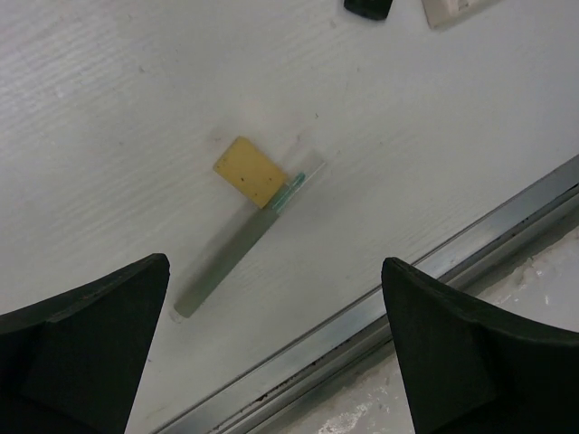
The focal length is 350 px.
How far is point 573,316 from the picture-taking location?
0.881ft

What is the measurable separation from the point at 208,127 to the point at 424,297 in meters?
0.127

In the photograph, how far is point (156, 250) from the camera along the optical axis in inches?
7.23

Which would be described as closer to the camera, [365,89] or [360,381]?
[365,89]

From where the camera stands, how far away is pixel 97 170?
16.8 centimetres

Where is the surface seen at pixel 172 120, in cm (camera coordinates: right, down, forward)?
(-5.5, -4.9, 17.0)

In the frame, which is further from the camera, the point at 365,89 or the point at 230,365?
the point at 230,365

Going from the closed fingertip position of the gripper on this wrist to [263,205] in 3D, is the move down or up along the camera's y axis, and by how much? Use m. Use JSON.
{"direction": "up", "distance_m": 0.026}

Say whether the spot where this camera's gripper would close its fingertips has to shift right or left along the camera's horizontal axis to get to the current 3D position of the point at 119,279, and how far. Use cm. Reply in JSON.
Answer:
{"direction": "left", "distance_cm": 4.7}

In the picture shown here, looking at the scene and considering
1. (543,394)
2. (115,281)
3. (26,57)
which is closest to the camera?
(543,394)

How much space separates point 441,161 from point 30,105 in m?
0.214

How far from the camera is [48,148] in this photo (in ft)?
0.528

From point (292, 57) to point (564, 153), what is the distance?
19.1 centimetres

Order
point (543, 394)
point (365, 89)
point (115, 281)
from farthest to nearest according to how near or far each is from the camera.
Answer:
1. point (365, 89)
2. point (115, 281)
3. point (543, 394)

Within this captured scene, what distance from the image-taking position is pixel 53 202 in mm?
167

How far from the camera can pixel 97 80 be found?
6.26 inches

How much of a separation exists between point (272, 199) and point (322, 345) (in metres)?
0.101

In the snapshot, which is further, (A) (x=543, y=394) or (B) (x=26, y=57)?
(B) (x=26, y=57)

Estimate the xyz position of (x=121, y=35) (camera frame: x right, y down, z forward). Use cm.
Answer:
(-7.4, -8.4, 15.7)

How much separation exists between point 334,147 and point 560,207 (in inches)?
6.82

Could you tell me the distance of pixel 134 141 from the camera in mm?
169

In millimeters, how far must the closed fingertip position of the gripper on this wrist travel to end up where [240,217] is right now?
49

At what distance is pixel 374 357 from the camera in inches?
9.24

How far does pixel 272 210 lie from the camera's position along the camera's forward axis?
0.626 feet

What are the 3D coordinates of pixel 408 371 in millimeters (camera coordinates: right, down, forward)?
(41, 49, 117)

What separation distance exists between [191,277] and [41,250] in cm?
7.3

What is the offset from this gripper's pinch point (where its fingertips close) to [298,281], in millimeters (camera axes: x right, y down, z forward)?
(13, 18, 58)
